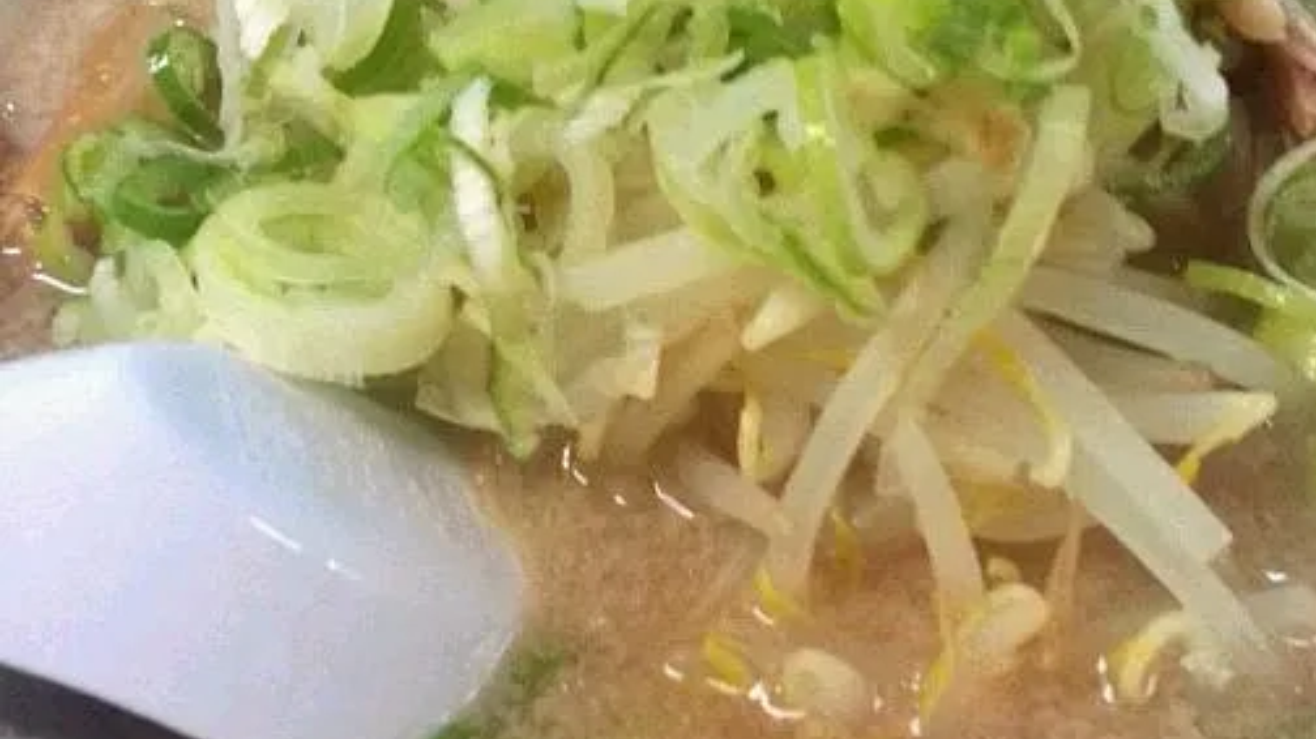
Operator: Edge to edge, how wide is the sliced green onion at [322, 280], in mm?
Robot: Somewhere near 25 mm.
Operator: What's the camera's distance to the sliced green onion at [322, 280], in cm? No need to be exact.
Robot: Roughly 28 cm from the viewpoint.
